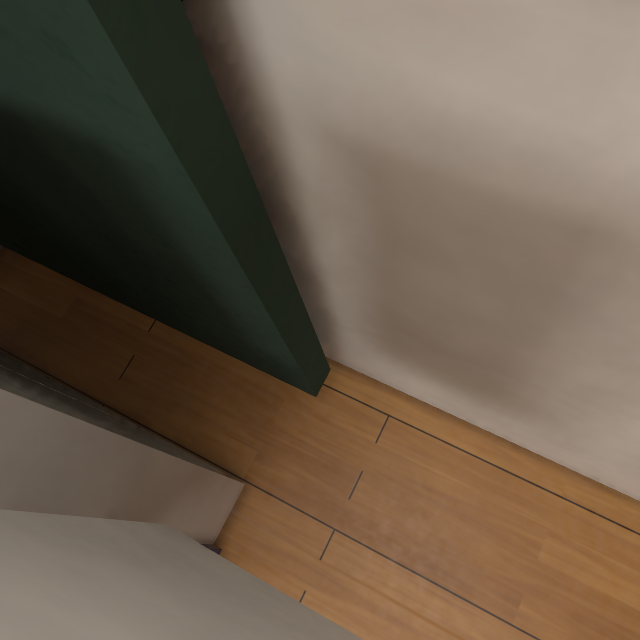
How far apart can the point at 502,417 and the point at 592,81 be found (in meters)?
1.57

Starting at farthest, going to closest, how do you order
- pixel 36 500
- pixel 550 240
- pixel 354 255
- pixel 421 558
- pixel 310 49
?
pixel 421 558 → pixel 354 255 → pixel 36 500 → pixel 550 240 → pixel 310 49

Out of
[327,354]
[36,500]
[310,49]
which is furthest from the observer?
[327,354]

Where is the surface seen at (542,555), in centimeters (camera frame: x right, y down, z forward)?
(79.6, 84.2, 219.1)

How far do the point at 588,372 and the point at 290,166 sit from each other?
0.81 m

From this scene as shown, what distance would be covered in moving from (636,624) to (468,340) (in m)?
1.31

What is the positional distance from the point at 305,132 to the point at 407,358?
1.09m

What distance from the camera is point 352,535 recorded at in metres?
2.29

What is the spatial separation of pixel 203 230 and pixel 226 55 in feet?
1.00

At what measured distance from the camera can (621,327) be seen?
112.7 cm

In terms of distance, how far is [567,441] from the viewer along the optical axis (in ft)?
6.45

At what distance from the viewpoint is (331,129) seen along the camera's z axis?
997 millimetres

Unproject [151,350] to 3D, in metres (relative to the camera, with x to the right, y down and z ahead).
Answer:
(-0.731, 0.132, 2.656)

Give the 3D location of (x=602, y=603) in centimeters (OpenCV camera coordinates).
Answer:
(97.6, 97.9, 211.6)

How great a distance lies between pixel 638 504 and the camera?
2.21 m

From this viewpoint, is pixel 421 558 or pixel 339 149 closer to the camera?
pixel 339 149

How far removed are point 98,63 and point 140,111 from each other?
0.260ft

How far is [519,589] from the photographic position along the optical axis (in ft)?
7.09

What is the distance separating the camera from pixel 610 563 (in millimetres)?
2155

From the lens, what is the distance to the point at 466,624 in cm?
214.6

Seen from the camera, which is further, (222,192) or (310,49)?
(222,192)

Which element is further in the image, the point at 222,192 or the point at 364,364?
the point at 364,364

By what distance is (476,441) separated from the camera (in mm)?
2355
